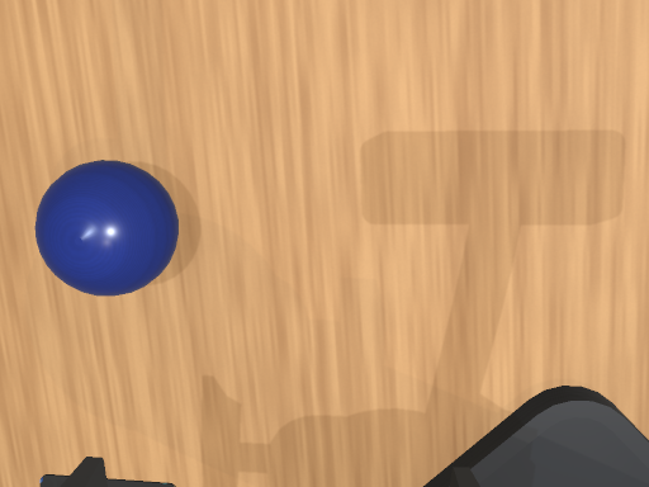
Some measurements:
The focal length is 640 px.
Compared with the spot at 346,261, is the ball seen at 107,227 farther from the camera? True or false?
false
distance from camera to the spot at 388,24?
0.203 m
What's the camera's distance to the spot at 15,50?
0.214 m
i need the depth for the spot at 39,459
0.244 m
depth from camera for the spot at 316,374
0.229 m
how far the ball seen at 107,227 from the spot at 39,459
0.118 m
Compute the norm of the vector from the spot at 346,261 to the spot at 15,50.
0.132 m
